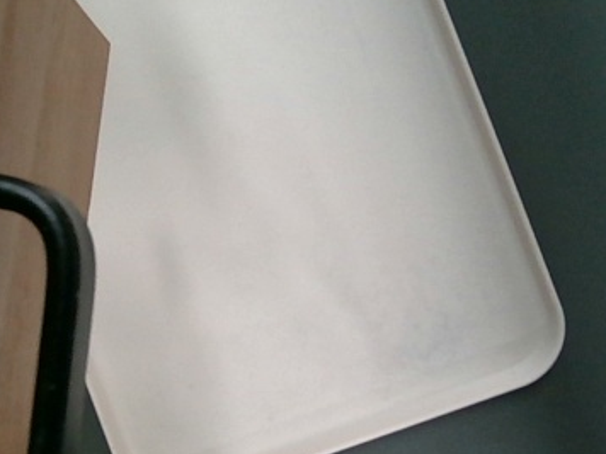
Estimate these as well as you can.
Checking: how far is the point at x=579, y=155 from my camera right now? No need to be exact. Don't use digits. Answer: thirty-eight centimetres
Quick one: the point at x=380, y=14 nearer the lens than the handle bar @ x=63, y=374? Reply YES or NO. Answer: NO
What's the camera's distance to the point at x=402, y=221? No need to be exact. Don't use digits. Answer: thirty-eight centimetres
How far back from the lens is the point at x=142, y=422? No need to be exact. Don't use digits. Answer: thirty-eight centimetres
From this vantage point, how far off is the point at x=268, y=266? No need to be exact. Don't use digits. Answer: thirty-eight centimetres
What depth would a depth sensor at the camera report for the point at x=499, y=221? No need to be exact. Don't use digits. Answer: thirty-eight centimetres
